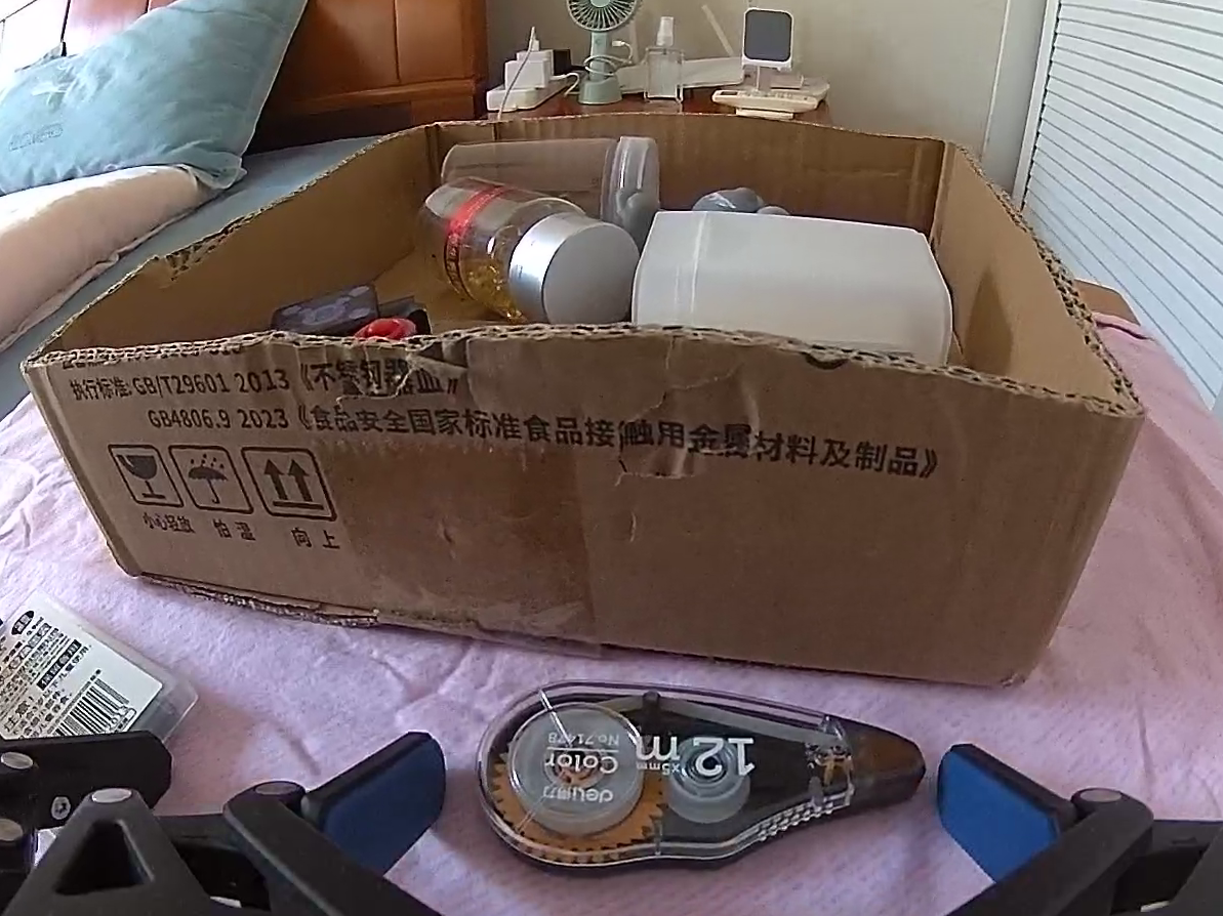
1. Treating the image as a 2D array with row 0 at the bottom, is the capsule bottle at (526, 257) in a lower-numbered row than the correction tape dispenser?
no
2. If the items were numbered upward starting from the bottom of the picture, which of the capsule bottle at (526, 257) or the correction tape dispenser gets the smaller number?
the correction tape dispenser
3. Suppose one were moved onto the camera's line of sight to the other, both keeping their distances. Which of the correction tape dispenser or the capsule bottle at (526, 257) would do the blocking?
the correction tape dispenser
